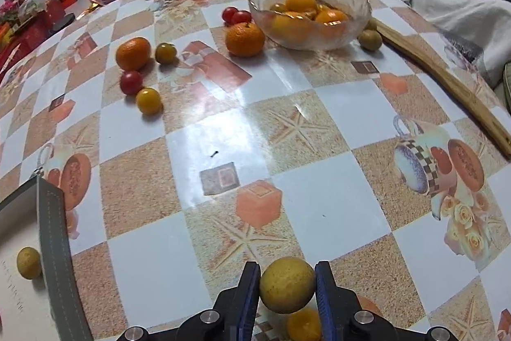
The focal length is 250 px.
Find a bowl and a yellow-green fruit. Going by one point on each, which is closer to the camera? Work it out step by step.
Bowl: pixel (309, 33), depth ~ 17.9 cm
Yellow-green fruit: pixel (287, 284), depth ~ 10.4 cm
Depths: 10.4 < 17.9
Closer to the camera: yellow-green fruit
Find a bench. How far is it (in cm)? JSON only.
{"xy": [326, 193], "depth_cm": 16.9}
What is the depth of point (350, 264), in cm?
15.5
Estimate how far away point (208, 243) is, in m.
0.15
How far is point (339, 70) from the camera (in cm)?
21.0
